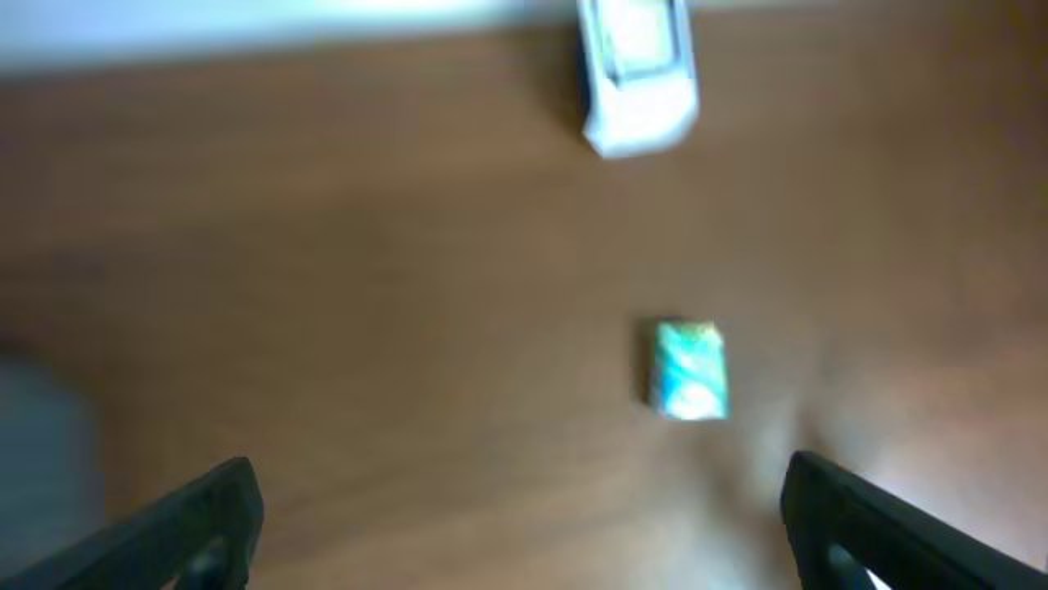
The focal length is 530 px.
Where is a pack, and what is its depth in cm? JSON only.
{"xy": [688, 369], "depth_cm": 45.2}
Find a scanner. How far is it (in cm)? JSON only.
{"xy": [637, 74], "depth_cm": 44.1}
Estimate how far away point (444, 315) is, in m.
0.45
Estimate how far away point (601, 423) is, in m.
0.46
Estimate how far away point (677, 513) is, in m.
0.46
